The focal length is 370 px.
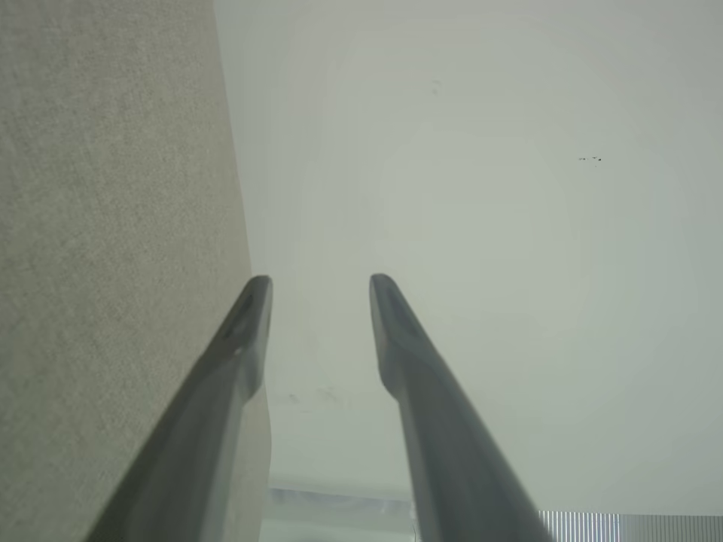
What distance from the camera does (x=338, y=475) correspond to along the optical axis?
3.824 feet

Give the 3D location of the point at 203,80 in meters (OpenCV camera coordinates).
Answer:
(-0.118, -0.143, 0.262)

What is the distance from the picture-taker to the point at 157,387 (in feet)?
0.73

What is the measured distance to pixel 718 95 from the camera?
0.53 metres

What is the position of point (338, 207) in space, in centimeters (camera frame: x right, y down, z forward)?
(-4.1, -11.0, 63.4)

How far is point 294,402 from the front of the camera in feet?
3.13

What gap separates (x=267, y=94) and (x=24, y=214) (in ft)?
1.53

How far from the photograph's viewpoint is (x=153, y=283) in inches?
8.21

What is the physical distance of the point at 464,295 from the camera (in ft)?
2.43

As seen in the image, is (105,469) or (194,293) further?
(194,293)

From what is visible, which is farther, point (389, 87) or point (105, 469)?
point (389, 87)

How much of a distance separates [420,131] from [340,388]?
0.63 metres

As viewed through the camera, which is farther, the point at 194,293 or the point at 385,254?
the point at 385,254

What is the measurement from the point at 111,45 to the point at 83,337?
13.9cm

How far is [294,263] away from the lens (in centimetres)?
70.3

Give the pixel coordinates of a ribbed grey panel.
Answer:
[675,528]

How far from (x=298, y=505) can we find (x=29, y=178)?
4.132 feet

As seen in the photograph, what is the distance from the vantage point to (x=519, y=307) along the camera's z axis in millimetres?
752
